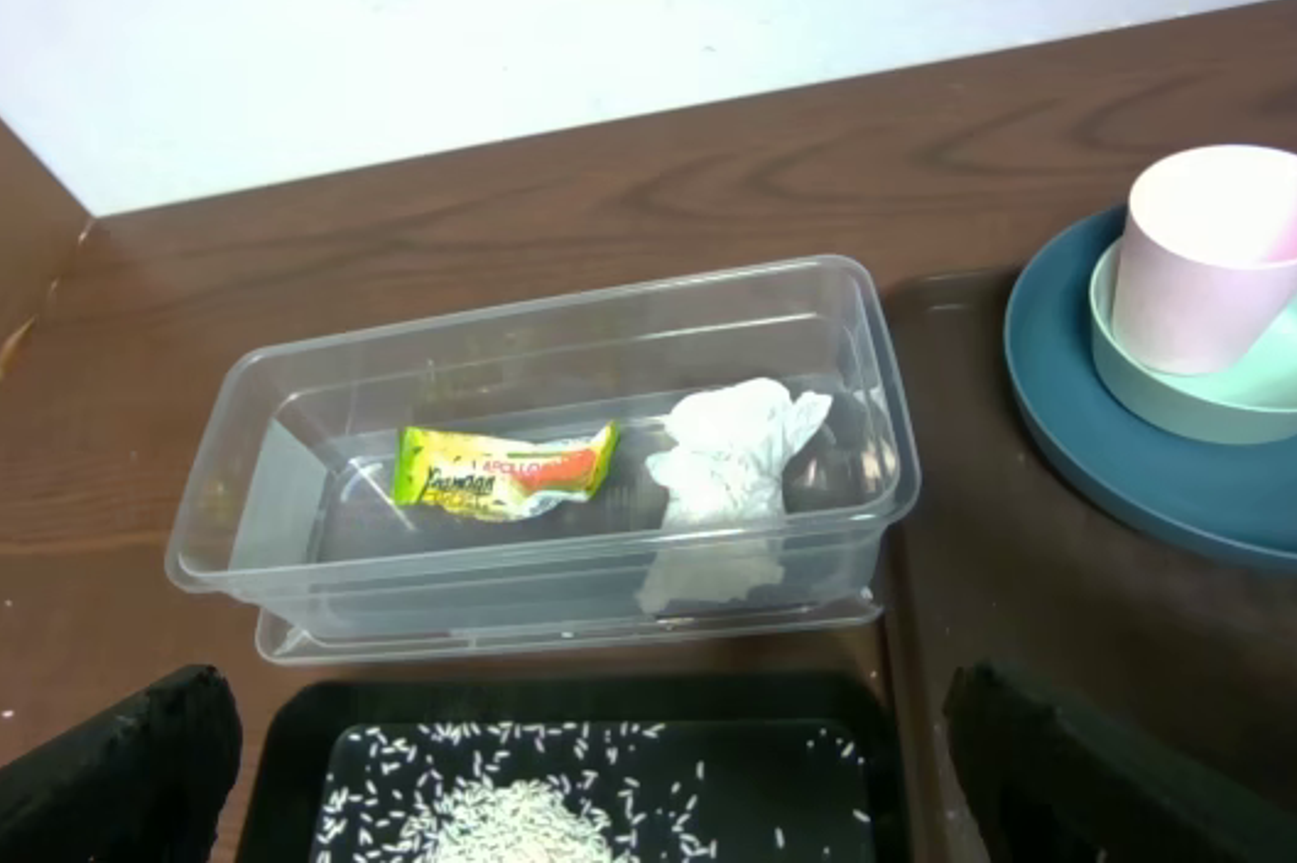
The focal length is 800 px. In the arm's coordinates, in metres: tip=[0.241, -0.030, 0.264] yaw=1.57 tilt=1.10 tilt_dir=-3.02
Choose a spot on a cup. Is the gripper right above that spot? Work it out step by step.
Cup: at (1244, 209)
Going straight down, the gripper lands: below the picture
Error right in the picture ~ 0.247 m
Error up in the picture ~ 0.244 m
Picture right, in the arm's axes = (cos(yaw), sin(yaw)) = (cos(1.57), sin(1.57)) = (0.001, 1.000)
Picture up, in the arm's axes = (-sin(yaw), cos(yaw)) = (-1.000, 0.001)
Move = error right * picture right + error up * picture up = 0.247 * (0.001, 1.000) + 0.244 * (-1.000, 0.001) = (-0.244, 0.247) m
Target = tip + move = (0.241, -0.030) + (-0.244, 0.247) = (-0.003, 0.217) m
Length of the move = sqrt((-0.244)**2 + 0.247**2) = 0.347 m
Lined up (within 0.02 m)? 0.347 >= 0.02, so no
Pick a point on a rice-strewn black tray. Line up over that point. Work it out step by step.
Rice-strewn black tray: at (773, 775)
Going straight down, the gripper lands: below the picture
Error right in the picture ~ 0.022 m
Error up in the picture ~ 0.047 m
Picture right, in the arm's axes = (cos(yaw), sin(yaw)) = (cos(1.57), sin(1.57)) = (0.001, 1.000)
Picture up, in the arm's axes = (-sin(yaw), cos(yaw)) = (-1.000, 0.001)
Move = error right * picture right + error up * picture up = 0.022 * (0.001, 1.000) + 0.047 * (-1.000, 0.001) = (-0.047, 0.022) m
Target = tip + move = (0.241, -0.030) + (-0.047, 0.022) = (0.194, -0.008) m
Length of the move = sqrt((-0.047)**2 + 0.022**2) = 0.052 m
Lined up before the move (within 0.02 m)? 0.052 >= 0.02, so no
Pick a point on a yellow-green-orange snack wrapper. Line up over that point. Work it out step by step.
Yellow-green-orange snack wrapper: at (491, 479)
Going straight down, the gripper lands: below the picture
Error right in the picture ~ -0.106 m
Error up in the picture ~ 0.197 m
Picture right, in the arm's axes = (cos(yaw), sin(yaw)) = (cos(1.57), sin(1.57)) = (0.001, 1.000)
Picture up, in the arm's axes = (-sin(yaw), cos(yaw)) = (-1.000, 0.001)
Move = error right * picture right + error up * picture up = -0.106 * (0.001, 1.000) + 0.197 * (-1.000, 0.001) = (-0.197, -0.106) m
Target = tip + move = (0.241, -0.030) + (-0.197, -0.106) = (0.044, -0.136) m
Length of the move = sqrt((-0.197)**2 + (-0.106)**2) = 0.224 m
Lined up before the move (within 0.02 m)? 0.224 >= 0.02, so no
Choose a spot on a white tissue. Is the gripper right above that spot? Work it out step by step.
White tissue: at (741, 430)
Going straight down, the gripper lands: below the picture
Error right in the picture ~ 0.027 m
Error up in the picture ~ 0.200 m
Picture right, in the arm's axes = (cos(yaw), sin(yaw)) = (cos(1.57), sin(1.57)) = (0.001, 1.000)
Picture up, in the arm's axes = (-sin(yaw), cos(yaw)) = (-1.000, 0.001)
Move = error right * picture right + error up * picture up = 0.027 * (0.001, 1.000) + 0.200 * (-1.000, 0.001) = (-0.200, 0.027) m
Target = tip + move = (0.241, -0.030) + (-0.200, 0.027) = (0.041, -0.003) m
Length of the move = sqrt((-0.200)**2 + 0.027**2) = 0.202 m
Lined up (within 0.02 m)? 0.202 >= 0.02, so no
